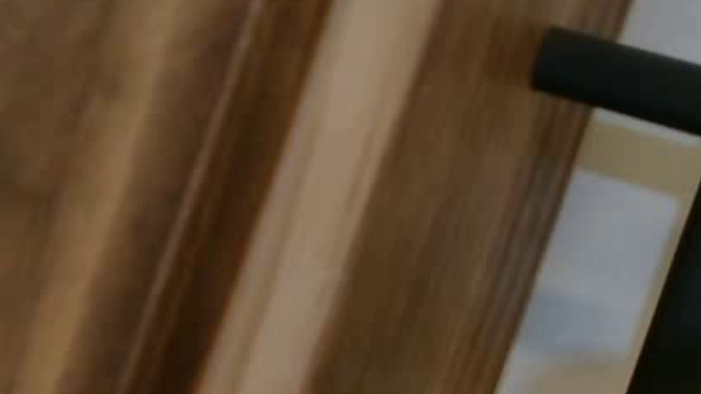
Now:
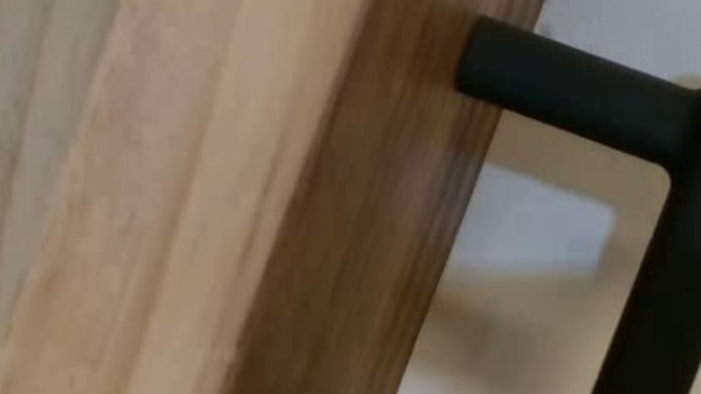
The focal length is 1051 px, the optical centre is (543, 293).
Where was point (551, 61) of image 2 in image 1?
moved
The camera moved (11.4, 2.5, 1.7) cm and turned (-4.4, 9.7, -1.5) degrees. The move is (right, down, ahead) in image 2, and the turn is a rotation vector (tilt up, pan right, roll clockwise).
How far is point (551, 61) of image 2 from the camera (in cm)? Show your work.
In image 1: it moved, so can't triangulate
Depth ≈ 17.5 cm
